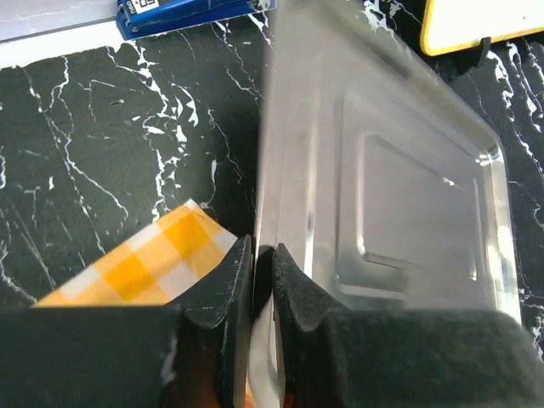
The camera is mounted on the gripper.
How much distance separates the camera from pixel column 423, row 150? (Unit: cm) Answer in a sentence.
The range from the camera to pixel column 423, row 150 is 28.3 cm.
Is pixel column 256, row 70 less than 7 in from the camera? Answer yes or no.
No.
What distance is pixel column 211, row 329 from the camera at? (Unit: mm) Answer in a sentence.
From the lens, pixel column 211, row 329 is about 51 mm away.
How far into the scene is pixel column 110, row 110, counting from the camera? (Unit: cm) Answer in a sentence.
Seen from the camera, pixel column 110, row 110 lies at a depth of 25.4 cm.
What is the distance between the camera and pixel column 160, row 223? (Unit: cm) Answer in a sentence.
Pixel column 160, row 223 is at a depth of 24.4 cm.
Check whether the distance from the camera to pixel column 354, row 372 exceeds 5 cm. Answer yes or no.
No.
